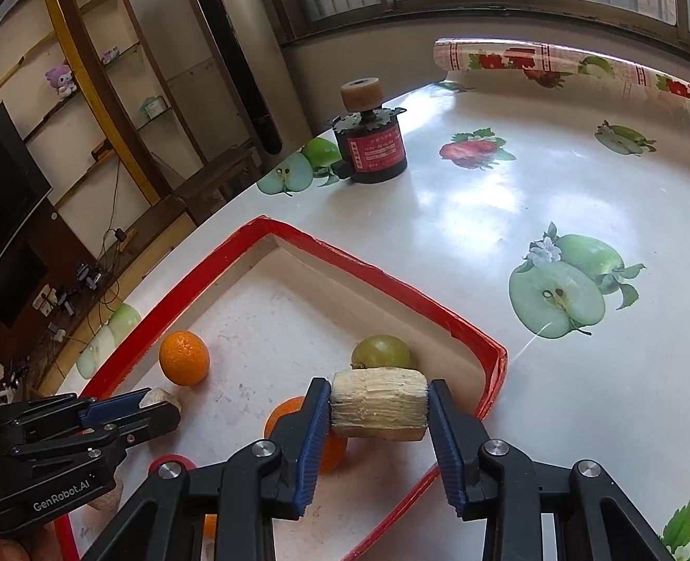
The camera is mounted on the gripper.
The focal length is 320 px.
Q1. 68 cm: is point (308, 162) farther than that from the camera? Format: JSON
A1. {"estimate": false}

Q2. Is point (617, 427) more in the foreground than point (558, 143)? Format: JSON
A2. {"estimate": true}

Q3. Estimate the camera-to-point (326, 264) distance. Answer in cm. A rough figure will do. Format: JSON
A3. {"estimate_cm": 20}

